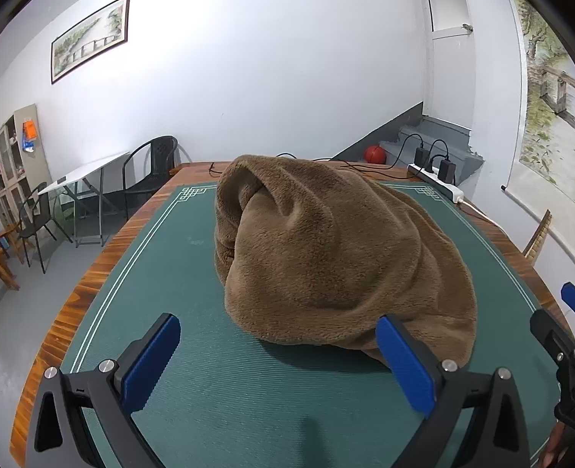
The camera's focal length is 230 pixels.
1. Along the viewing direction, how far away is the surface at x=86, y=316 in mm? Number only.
236
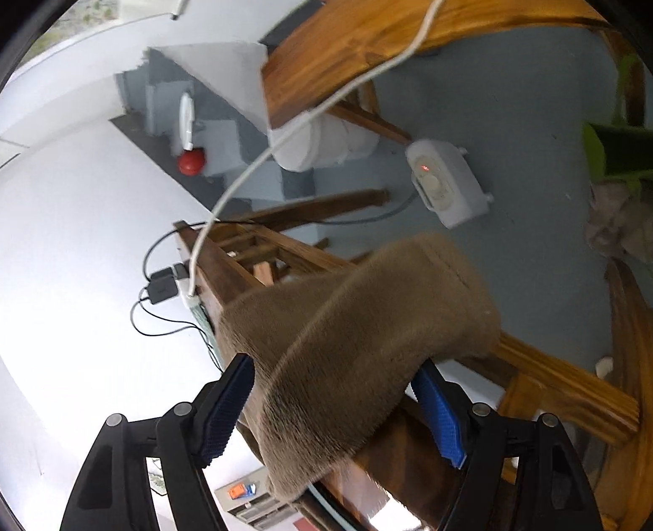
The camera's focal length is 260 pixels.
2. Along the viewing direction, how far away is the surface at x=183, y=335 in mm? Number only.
2016
